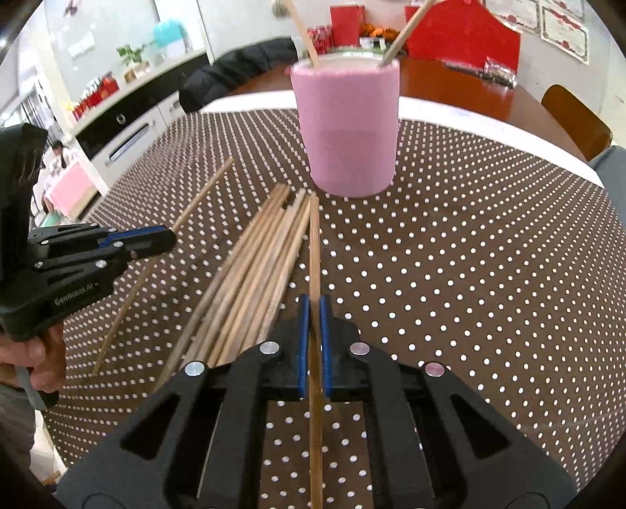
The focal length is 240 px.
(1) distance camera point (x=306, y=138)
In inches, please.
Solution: 7.2in
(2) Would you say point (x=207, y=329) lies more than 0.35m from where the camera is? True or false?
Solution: False
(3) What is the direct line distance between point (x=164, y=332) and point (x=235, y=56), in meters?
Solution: 0.785m
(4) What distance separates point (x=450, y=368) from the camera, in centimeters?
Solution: 11.1cm
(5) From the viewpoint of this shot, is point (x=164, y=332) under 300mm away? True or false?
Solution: True
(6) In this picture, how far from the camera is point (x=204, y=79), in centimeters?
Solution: 52.4cm
